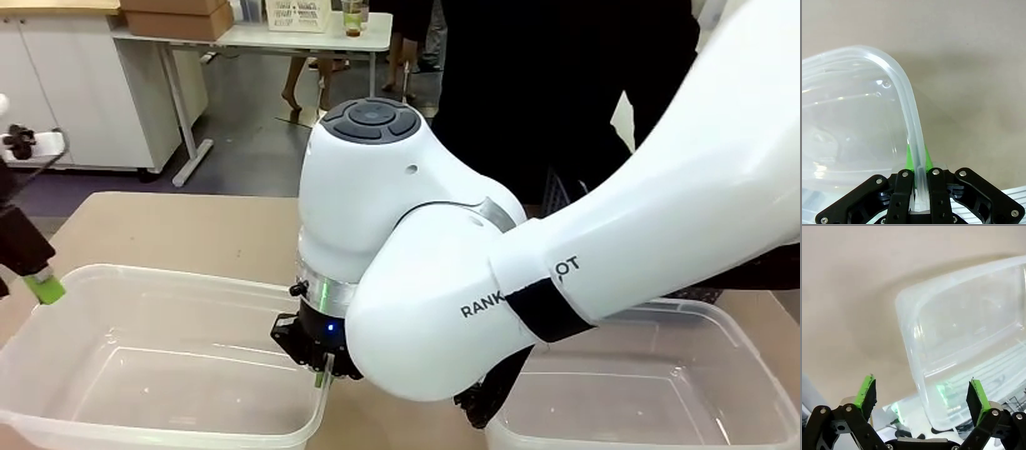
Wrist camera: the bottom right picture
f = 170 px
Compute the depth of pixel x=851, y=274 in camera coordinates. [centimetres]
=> Depth: 22.5 centimetres.
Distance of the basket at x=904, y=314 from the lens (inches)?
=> 10.4 inches, roughly.
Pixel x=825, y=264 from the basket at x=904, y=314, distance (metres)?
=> Best guess: 0.146 metres.
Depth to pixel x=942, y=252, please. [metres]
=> Depth: 0.245 metres.
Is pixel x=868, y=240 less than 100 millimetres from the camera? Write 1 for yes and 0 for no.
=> 0
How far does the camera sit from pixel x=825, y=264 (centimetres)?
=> Depth: 20.7 centimetres.
